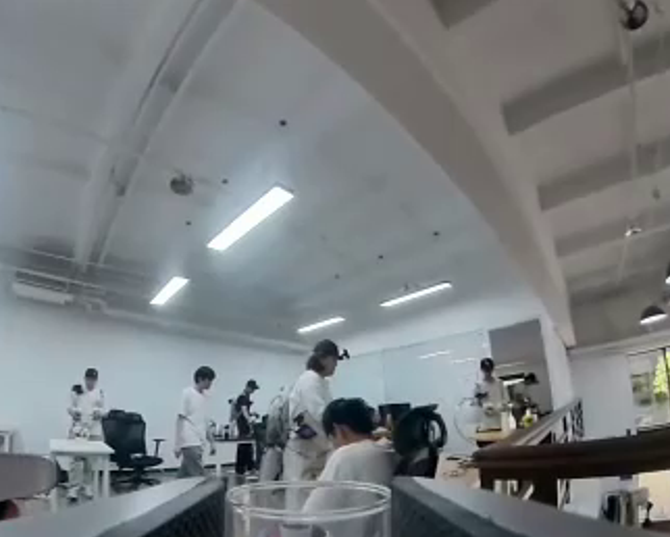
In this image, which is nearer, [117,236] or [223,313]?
[117,236]

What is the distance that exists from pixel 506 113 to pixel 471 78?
2.048 ft

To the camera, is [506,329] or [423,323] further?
[423,323]

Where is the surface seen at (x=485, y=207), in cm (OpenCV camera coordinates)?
(82.5, -35.3, 168.3)

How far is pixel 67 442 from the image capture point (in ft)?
7.230

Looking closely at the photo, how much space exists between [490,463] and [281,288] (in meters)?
5.700

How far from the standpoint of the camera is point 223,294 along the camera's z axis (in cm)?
603.0

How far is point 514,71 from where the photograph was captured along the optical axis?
2.461 metres

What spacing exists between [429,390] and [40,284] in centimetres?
656.9

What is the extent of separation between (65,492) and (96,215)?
3508 mm

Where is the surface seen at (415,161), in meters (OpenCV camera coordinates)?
(0.878, -1.188, 3.447)

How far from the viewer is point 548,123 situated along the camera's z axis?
292.8 centimetres

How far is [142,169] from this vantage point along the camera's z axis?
9.972ft

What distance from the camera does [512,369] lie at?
4482 mm

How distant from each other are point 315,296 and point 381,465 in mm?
5785

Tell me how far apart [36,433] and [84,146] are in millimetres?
4251

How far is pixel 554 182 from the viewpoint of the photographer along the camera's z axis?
12.216ft

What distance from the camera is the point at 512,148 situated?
3256mm

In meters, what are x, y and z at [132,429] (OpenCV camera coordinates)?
(-3.039, 2.324, 3.731)

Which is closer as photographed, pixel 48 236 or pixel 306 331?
pixel 48 236

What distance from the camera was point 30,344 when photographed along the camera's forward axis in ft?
11.705

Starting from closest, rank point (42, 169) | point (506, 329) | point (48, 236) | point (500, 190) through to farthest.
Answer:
point (500, 190) → point (42, 169) → point (48, 236) → point (506, 329)

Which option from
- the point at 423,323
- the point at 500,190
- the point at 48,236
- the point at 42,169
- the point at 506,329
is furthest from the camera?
the point at 423,323
